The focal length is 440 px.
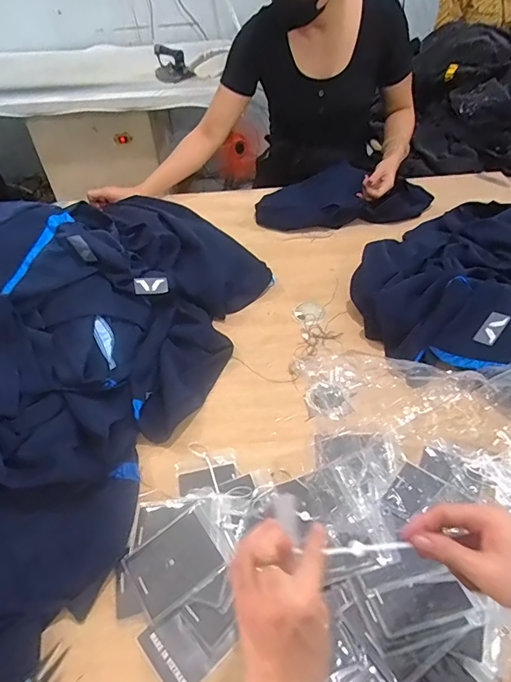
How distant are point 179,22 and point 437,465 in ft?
7.289

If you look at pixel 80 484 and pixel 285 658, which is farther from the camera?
pixel 80 484

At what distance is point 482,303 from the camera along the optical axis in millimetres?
683

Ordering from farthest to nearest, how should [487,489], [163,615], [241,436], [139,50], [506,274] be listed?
[139,50]
[506,274]
[241,436]
[487,489]
[163,615]

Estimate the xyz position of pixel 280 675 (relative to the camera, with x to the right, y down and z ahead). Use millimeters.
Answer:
(17, 235, 308)

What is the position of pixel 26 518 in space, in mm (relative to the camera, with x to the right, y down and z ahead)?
(-280, 217, 536)

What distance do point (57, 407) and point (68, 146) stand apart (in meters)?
1.655

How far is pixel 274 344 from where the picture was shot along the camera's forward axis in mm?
778

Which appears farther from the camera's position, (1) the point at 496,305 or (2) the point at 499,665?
(1) the point at 496,305

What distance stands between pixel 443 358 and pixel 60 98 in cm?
180.8

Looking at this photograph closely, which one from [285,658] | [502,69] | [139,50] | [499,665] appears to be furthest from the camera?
[139,50]

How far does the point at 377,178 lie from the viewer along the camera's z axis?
101.7cm

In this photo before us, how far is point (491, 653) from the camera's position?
0.434m

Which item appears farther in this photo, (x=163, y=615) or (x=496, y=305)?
(x=496, y=305)

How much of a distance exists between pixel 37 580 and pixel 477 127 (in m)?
1.367

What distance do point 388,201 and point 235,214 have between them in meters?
0.356

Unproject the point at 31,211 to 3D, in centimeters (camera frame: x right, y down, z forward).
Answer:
(-34.3, -19.8, 67.0)

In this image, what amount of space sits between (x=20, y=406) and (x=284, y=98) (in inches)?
37.20

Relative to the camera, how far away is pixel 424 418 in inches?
24.69

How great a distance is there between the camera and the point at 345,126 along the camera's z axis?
44.07 inches

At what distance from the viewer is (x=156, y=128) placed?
2.136m

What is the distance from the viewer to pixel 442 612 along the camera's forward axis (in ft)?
1.520

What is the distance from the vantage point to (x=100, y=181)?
1.963 metres
